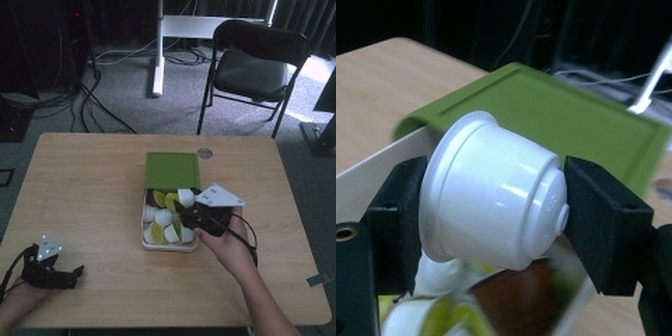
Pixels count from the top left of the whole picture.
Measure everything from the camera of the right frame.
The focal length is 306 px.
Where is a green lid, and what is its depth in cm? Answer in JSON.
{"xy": [560, 113], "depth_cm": 22.0}
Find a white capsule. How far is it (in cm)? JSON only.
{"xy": [490, 191], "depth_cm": 8.5}
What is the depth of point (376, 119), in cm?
40.4
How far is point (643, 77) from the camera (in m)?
1.850
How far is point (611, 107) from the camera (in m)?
0.230
